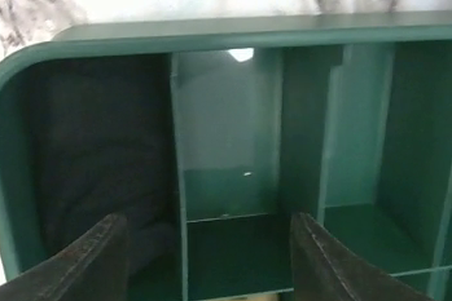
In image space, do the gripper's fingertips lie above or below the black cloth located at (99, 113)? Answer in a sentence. In the image, the gripper's fingertips are below the black cloth located at (99, 113).
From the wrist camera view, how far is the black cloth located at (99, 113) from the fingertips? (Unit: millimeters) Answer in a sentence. The Euclidean distance from the gripper fingertips to the black cloth located at (99, 113) is 70 mm.
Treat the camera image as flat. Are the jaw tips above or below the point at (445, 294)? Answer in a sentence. In the camera image, the jaw tips are above the point at (445, 294).
